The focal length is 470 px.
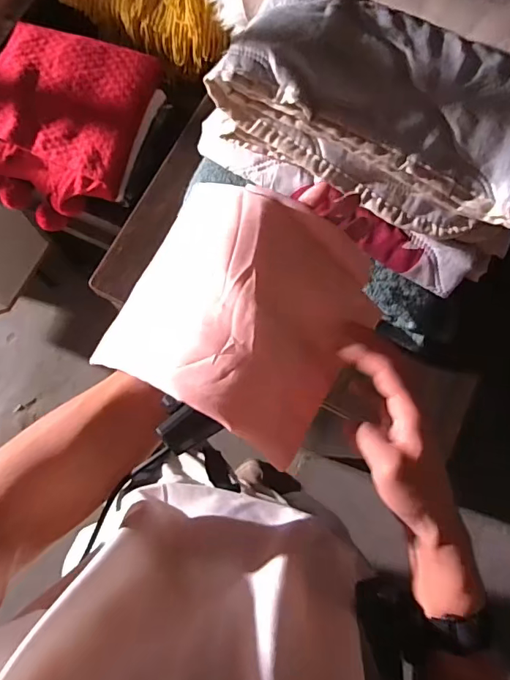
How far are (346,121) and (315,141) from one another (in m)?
0.04

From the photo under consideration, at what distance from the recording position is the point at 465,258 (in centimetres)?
51.8

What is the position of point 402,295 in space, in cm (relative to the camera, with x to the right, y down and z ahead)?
(18.1, -5.6, 57.8)

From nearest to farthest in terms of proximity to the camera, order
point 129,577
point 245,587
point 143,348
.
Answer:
point 129,577
point 245,587
point 143,348

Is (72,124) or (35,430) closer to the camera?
(35,430)

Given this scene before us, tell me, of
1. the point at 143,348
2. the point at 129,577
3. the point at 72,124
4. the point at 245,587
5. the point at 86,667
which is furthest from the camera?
the point at 72,124

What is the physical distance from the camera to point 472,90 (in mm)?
512

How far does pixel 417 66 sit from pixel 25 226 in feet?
3.43

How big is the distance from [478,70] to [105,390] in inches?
20.49

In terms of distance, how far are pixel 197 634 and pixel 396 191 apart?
1.469 ft

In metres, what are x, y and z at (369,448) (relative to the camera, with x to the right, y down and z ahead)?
(0.088, 0.082, 0.368)

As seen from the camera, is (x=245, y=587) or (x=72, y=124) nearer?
(x=245, y=587)

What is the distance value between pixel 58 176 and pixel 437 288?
1.936 ft

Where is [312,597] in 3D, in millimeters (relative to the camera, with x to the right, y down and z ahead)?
(46, 203, 385)

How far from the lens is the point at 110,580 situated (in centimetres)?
28.0

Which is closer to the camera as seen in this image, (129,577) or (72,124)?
(129,577)

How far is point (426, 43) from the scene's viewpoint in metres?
0.52

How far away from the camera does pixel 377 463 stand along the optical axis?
36.5cm

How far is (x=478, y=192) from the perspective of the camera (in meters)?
0.51

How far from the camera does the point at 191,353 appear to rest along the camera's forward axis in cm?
38.0

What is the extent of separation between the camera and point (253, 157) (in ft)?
1.77

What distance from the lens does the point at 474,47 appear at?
53.7cm

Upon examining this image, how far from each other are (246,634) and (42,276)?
4.997ft
